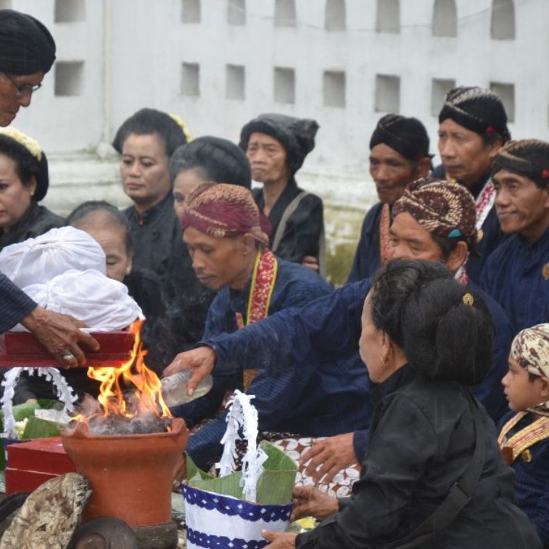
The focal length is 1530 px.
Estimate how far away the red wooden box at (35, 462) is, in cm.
539.8
